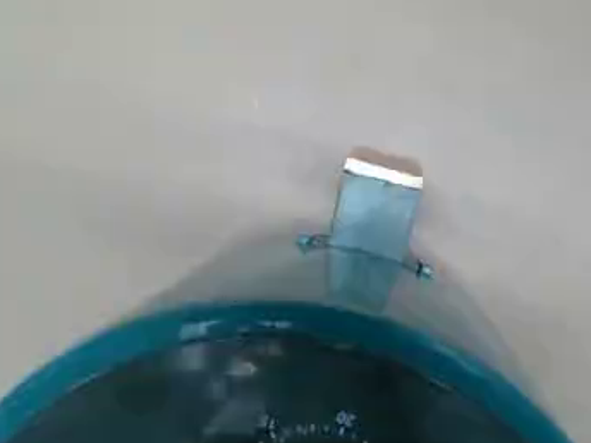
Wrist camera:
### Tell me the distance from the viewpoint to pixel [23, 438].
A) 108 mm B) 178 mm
B

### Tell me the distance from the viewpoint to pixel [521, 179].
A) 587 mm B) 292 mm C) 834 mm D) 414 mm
D

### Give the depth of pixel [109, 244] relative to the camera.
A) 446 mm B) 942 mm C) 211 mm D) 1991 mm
A

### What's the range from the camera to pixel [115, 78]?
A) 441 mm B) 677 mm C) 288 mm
A

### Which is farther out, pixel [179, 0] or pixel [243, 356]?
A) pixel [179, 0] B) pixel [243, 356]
A

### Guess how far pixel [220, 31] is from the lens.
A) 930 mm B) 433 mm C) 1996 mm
B

